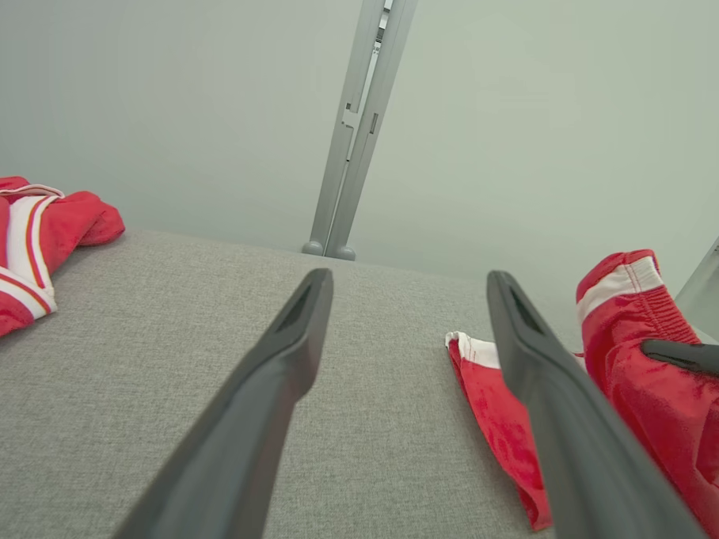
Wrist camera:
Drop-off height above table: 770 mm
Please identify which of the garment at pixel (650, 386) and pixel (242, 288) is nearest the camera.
garment at pixel (650, 386)

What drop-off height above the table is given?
770 mm

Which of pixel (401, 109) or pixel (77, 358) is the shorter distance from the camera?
pixel (77, 358)

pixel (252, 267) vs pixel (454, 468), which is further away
pixel (252, 267)

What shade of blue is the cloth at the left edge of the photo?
It isn't blue; it's red and white.

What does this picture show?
A gripper's two grey fingers reach over a grey fabric-like surface with red and white cloth items on either side, in front of a pale wall with metal posts.

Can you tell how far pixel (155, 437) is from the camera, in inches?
8.4

